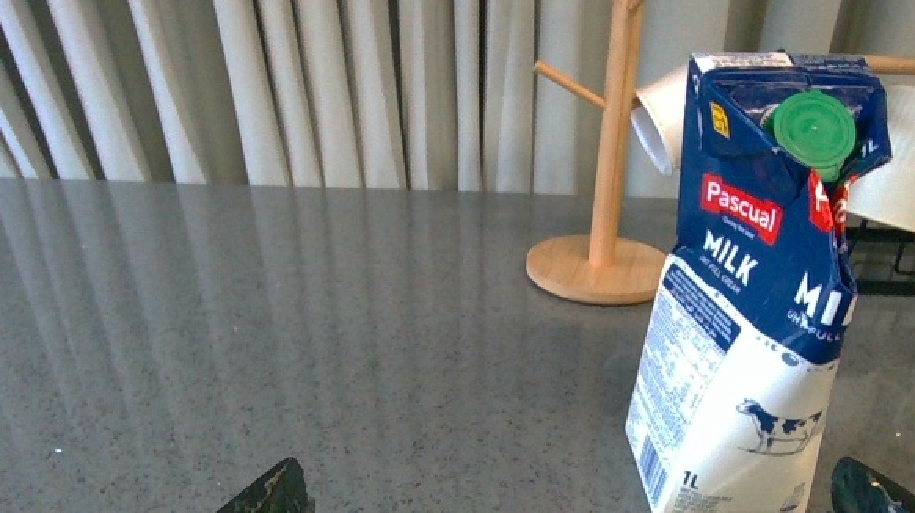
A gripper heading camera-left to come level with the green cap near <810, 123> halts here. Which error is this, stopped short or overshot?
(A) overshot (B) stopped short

A

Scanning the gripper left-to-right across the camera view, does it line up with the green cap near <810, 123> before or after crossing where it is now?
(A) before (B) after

B

